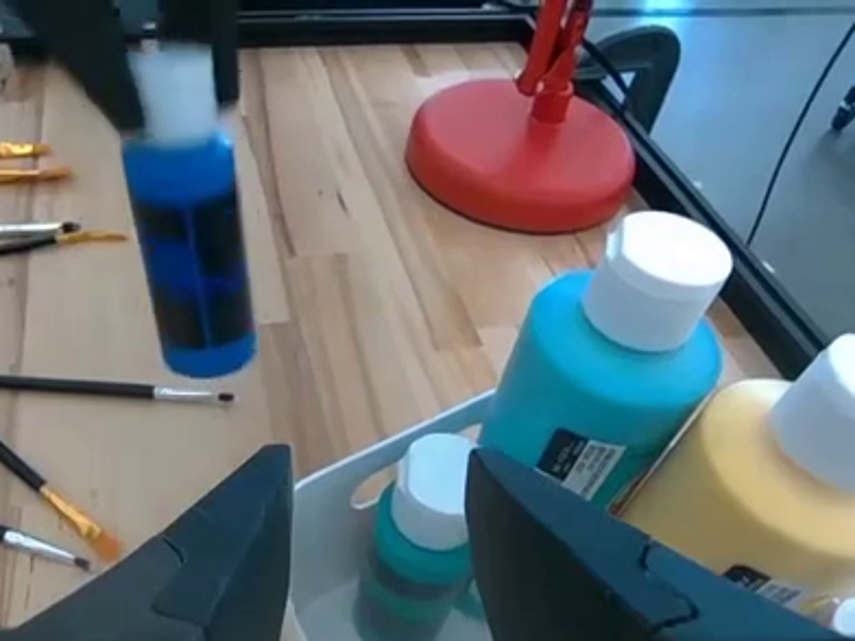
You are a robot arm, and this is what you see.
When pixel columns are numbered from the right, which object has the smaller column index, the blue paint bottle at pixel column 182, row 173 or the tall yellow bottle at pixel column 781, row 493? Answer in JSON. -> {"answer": "the tall yellow bottle"}
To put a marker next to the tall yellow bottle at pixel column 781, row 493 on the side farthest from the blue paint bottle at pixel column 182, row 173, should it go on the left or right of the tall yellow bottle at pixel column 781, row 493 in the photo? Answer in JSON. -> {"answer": "right"}
